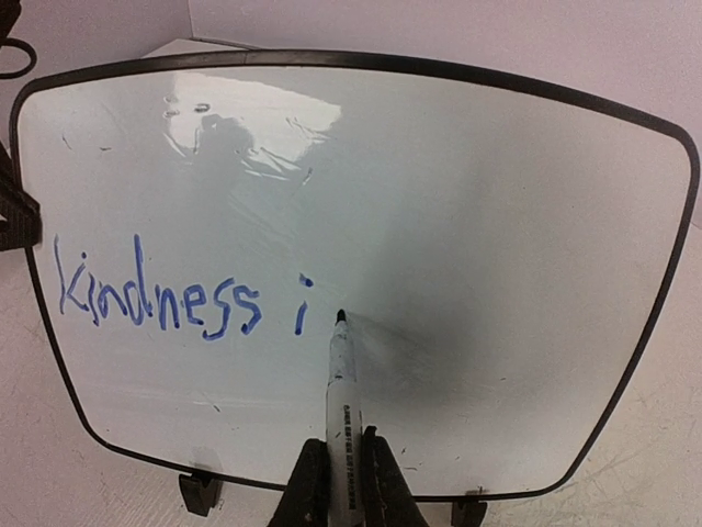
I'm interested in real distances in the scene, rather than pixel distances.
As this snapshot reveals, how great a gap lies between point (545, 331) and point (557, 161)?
66 mm

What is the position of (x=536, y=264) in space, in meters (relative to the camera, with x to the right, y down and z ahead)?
(0.069, -0.001, 0.123)

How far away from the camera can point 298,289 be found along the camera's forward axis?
0.13 meters

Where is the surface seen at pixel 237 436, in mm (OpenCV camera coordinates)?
(-51, 83, 167)

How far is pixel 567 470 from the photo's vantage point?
0.17m

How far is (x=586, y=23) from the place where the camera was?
32.0 cm

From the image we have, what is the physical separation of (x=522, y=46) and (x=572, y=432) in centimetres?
44.8

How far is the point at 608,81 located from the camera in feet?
1.16

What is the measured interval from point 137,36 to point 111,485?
75.4cm

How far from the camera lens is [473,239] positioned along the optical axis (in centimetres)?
12.1

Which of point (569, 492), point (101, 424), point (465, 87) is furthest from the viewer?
point (569, 492)

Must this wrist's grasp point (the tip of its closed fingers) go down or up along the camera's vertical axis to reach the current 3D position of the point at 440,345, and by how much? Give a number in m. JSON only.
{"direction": "up", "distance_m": 0.021}

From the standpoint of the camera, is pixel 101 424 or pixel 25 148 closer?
pixel 25 148

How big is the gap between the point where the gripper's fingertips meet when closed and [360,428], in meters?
0.01

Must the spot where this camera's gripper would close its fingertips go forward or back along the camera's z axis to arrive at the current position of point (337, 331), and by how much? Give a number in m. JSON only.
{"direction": "forward", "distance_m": 0.037}

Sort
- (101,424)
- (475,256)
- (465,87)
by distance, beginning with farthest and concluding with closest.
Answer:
(101,424) → (475,256) → (465,87)

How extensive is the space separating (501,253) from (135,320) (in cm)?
14.6

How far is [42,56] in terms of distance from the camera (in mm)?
421

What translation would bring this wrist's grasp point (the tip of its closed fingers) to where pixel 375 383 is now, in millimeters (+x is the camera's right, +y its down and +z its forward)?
(11, -4, 53)

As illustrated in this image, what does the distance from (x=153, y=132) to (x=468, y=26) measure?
464 mm

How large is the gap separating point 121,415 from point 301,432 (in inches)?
3.95

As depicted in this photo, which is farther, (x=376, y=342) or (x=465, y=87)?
(x=376, y=342)

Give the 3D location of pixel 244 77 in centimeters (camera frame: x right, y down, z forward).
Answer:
(-3.0, -5.8, 10.4)

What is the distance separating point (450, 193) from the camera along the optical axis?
0.380 ft

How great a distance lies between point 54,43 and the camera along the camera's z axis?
0.43m

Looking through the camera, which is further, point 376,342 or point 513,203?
point 376,342

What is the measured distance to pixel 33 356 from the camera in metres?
0.24
